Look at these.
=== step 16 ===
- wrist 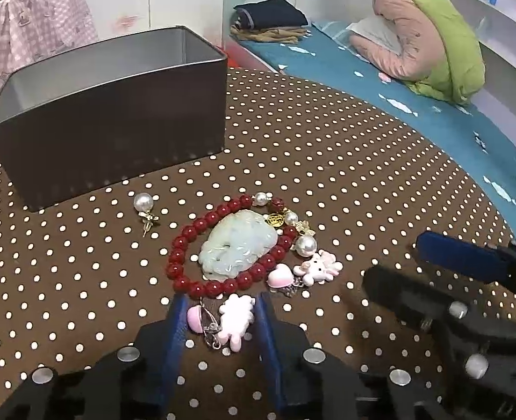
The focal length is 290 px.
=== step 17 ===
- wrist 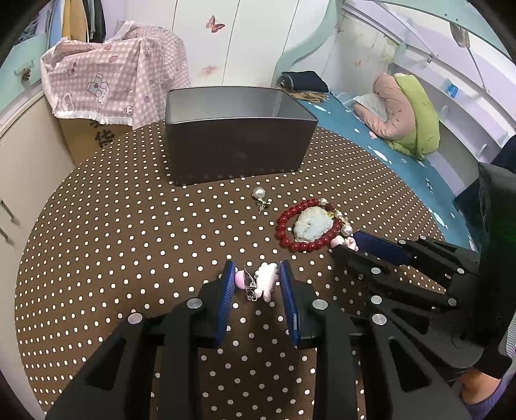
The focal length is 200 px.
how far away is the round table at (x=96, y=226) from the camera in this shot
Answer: 137 millimeters
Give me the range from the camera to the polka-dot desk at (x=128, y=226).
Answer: 147 millimeters
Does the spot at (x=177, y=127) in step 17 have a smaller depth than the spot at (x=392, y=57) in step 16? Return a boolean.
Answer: True
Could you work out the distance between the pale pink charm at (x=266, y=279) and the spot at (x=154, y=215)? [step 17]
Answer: 109 millimeters
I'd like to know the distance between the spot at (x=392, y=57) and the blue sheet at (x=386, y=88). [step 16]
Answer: 245 millimeters
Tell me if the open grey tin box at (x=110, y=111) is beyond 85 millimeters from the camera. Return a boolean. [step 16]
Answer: True
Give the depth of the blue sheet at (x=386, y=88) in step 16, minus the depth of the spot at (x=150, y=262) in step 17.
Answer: 931 millimeters
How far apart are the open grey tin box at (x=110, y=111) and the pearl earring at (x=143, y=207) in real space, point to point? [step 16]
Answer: 56 millimeters
